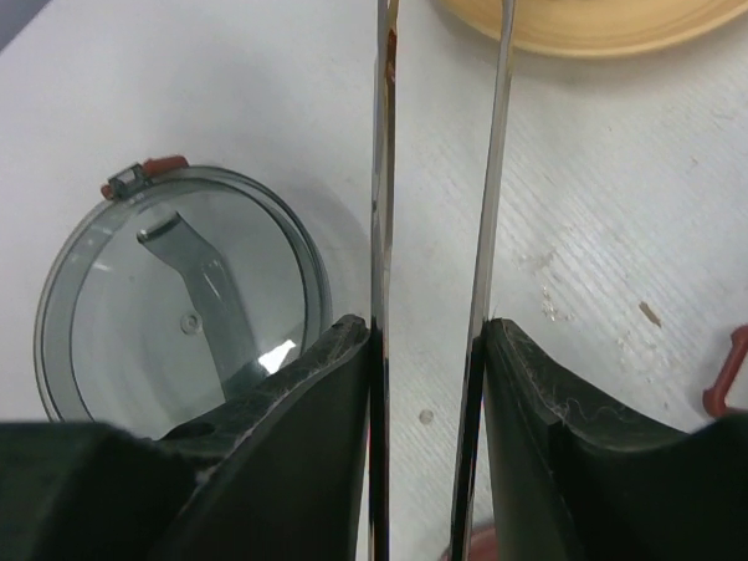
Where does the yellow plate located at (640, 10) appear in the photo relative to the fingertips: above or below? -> above
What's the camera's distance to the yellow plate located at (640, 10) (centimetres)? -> 24.6 centimetres
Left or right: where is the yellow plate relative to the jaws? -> right
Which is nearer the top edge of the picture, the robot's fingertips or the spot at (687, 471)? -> the robot's fingertips
